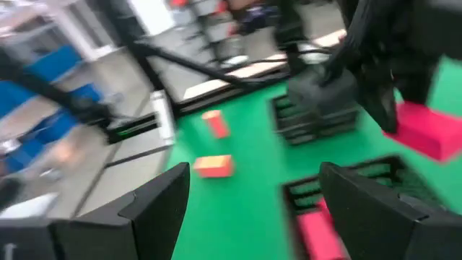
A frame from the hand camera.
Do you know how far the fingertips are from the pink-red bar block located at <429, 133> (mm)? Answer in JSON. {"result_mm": 182}
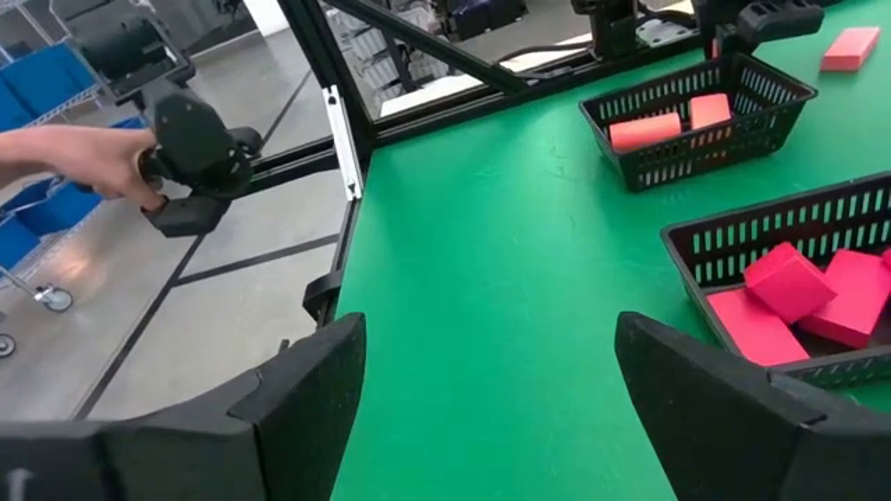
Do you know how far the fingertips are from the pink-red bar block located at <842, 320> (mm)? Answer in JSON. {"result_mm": 237}
